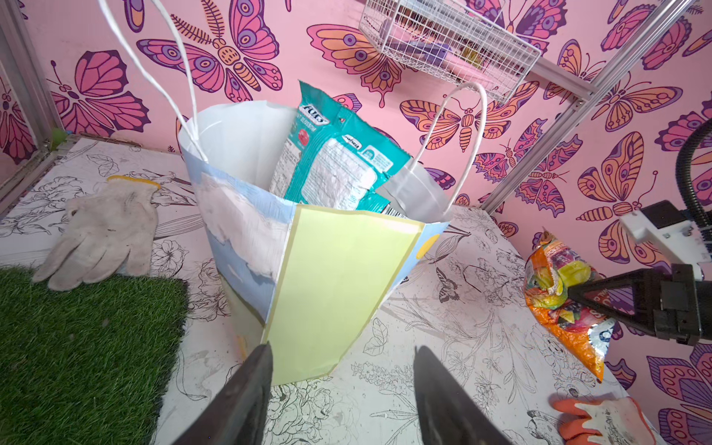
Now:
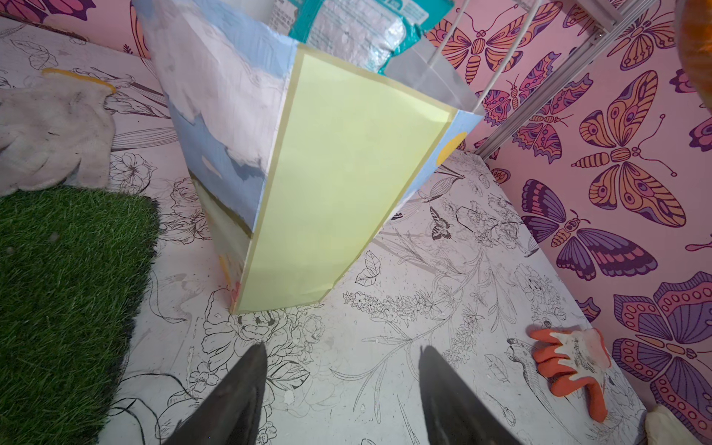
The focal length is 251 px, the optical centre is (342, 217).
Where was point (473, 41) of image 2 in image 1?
[462, 117]
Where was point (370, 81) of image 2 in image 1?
[351, 215]
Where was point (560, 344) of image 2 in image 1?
[588, 417]
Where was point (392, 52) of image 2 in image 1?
[368, 190]
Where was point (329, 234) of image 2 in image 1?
[330, 320]
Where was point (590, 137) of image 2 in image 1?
[589, 192]
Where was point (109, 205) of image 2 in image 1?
[149, 290]
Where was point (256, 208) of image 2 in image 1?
[268, 306]
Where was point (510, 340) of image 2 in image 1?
[530, 413]
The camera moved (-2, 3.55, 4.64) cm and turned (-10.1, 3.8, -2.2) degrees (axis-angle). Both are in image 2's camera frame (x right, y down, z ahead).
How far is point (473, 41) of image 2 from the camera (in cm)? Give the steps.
In image 1: (462, 117)
Lens distortion: small, but non-square pixels can throw off triangulation
Depth ≈ 59.7 cm
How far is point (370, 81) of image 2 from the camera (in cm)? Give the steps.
In image 1: (351, 215)
Lens distortion: small, but non-square pixels can throw off triangulation
Depth ≈ 13.3 cm
